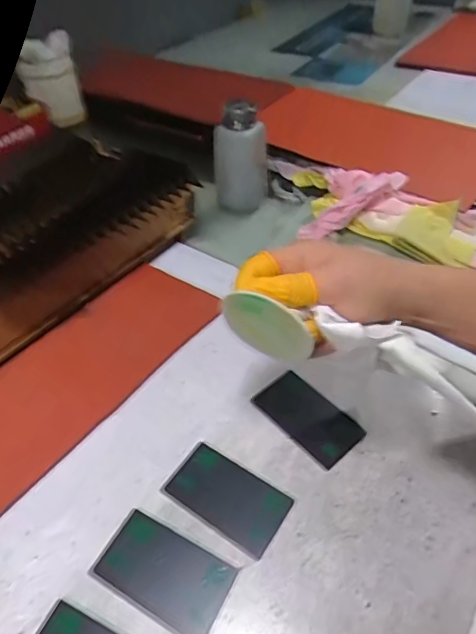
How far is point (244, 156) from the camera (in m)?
0.540
